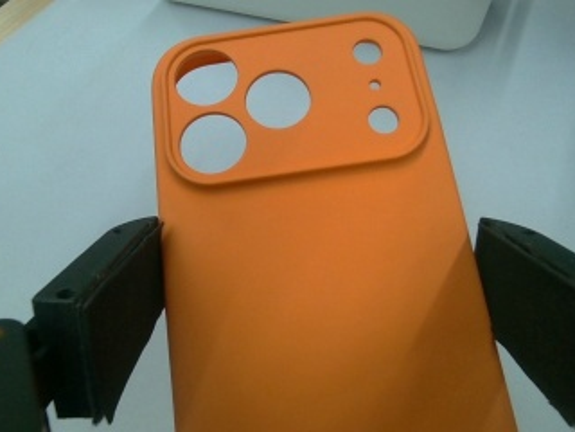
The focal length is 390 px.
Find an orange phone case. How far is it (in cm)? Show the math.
Position in the image: (331, 339)
Edge pixels: (164, 245), (463, 220)
Apparent size = √((463 − 164)² + (245 − 220)²) = 300 px
Physical size ≈ 6.7 cm
Distance = focal length × physical size ÷ apparent size = 390 × 6.7 ÷ 300 = 8.7 cm
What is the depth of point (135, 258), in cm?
7.6
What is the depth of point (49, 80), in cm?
30.8
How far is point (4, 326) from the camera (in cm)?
6.1
